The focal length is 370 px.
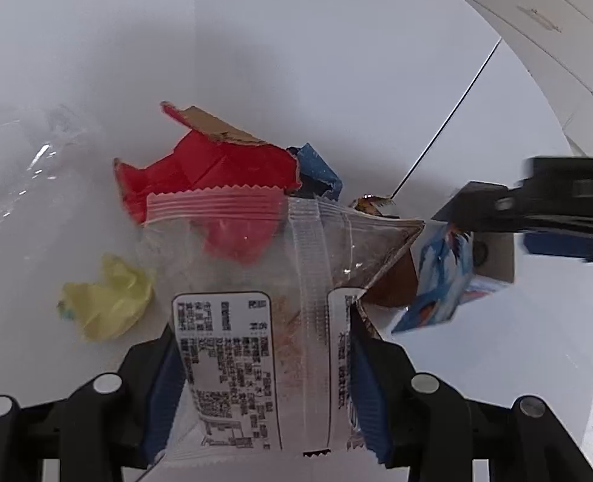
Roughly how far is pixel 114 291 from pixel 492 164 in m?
0.26

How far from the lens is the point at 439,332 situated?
7.08 inches

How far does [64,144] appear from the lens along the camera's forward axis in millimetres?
188

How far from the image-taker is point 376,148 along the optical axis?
0.23 meters

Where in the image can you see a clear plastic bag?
(27, 193)

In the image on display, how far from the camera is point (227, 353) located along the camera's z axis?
0.320 ft

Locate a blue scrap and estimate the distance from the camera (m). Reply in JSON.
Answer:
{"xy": [320, 169], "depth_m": 0.184}

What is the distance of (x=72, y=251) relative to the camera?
162 millimetres

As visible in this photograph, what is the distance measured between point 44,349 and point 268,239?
12.5 cm

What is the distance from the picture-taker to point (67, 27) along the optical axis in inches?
9.38

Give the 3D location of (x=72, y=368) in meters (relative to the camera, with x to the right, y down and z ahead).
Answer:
(-0.099, 0.059, 0.139)

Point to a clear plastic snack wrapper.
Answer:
(264,315)

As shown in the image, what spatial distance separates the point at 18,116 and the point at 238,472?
253 mm

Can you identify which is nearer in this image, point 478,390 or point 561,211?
point 561,211

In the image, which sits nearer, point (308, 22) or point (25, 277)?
point (25, 277)

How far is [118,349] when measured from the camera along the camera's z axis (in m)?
0.15

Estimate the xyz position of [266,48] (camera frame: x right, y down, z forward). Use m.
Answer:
(-0.020, -0.145, 0.254)

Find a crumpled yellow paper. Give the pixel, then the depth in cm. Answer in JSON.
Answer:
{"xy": [106, 297], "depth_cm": 15.1}

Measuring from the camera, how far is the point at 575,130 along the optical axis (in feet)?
4.74

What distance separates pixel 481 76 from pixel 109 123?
0.32 metres

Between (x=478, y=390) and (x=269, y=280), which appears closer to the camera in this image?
(x=269, y=280)
